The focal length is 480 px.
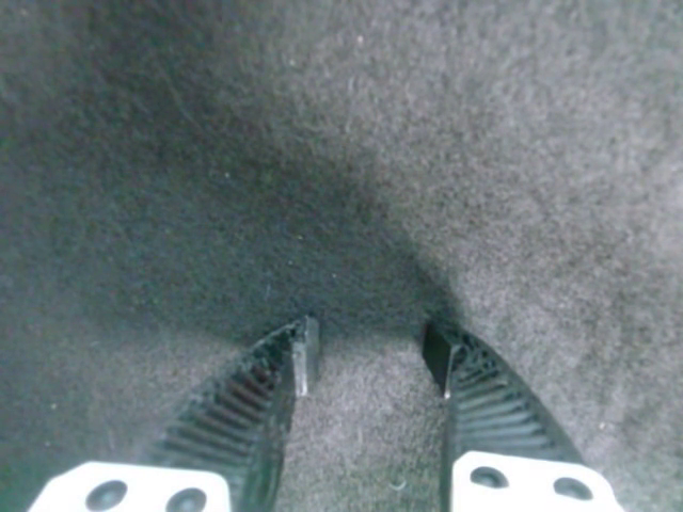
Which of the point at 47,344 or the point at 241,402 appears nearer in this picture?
the point at 241,402

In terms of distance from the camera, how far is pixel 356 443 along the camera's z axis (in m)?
0.147

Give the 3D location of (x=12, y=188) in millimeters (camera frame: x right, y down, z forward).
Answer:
(-86, -17, 121)

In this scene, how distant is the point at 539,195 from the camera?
12.8 cm

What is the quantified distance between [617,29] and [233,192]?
100 millimetres

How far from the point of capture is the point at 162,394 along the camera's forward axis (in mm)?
141

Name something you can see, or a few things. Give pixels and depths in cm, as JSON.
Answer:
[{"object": "bench", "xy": [427, 128], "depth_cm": 12.3}]

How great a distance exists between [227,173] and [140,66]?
0.031m

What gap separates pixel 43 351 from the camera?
0.439ft

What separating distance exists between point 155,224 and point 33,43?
0.048 metres

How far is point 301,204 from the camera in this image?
12.8 centimetres

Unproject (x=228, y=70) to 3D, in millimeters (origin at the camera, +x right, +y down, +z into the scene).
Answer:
(-31, -44, 116)

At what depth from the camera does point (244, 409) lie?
0.311 ft

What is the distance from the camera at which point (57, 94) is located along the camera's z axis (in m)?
0.113

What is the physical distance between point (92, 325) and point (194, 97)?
6.9cm

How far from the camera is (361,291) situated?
13.2 cm
